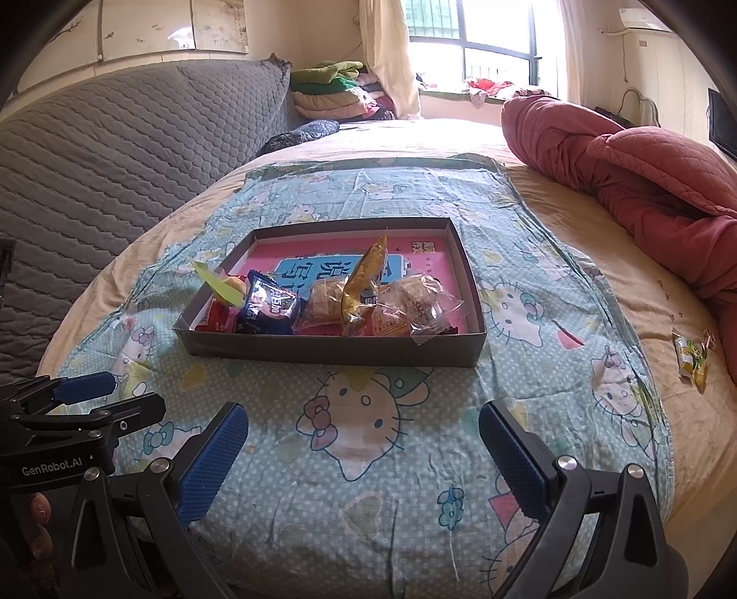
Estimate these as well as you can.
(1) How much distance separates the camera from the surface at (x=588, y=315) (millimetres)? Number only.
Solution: 255
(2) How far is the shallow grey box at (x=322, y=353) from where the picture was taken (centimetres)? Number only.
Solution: 23.5
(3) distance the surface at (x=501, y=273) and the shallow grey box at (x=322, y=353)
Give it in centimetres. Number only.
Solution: 23.6
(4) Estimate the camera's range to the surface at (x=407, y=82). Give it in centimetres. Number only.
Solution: 177.4
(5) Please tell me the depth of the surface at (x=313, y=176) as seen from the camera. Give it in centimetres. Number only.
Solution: 64.9
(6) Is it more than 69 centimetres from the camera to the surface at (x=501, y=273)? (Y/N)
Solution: N
